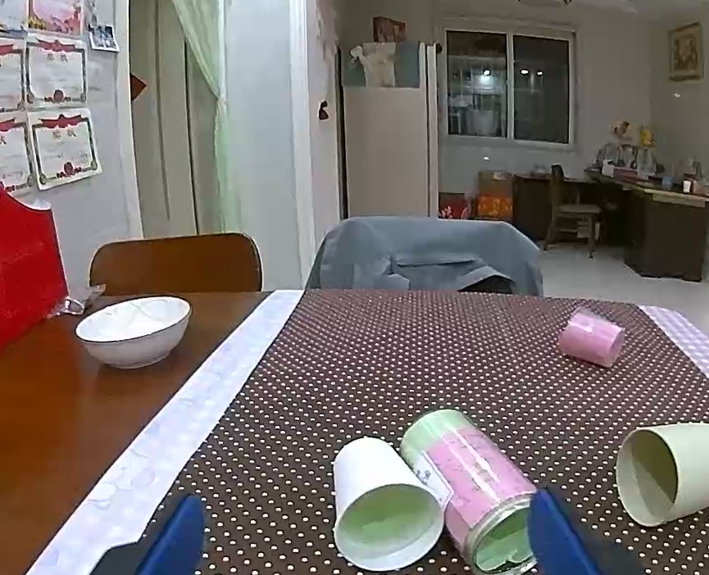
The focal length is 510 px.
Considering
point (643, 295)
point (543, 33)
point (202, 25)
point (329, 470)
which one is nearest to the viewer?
point (329, 470)

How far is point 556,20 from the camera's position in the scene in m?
4.363

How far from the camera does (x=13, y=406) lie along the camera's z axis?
52.7cm

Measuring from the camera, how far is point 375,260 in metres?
1.102

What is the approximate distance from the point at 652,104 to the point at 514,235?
4635 mm

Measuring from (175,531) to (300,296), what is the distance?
0.783 meters

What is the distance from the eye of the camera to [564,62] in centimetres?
450.9

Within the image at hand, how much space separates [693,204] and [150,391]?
413.7 cm

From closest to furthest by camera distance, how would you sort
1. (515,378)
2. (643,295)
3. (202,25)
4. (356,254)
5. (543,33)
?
(515,378) < (356,254) < (202,25) < (643,295) < (543,33)

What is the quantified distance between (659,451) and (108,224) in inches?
59.62

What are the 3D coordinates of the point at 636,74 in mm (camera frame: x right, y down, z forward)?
(2845, -2312, 4313)

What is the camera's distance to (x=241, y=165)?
2.423m

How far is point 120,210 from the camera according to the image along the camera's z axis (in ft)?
4.868

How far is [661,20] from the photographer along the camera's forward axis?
12.574 ft

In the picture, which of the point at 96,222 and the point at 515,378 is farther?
the point at 96,222

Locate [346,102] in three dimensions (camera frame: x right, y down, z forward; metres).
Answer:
(-0.067, -1.462, 3.797)

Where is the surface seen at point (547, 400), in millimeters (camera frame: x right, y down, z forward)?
(213, 119, 516)

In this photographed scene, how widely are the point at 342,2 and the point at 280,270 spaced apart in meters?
2.641

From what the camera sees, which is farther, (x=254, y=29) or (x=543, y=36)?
(x=543, y=36)

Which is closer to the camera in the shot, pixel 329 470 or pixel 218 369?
pixel 329 470

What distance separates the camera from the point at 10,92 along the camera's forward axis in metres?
0.935

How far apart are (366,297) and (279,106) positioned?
5.889 feet

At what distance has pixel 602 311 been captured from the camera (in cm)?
78.4
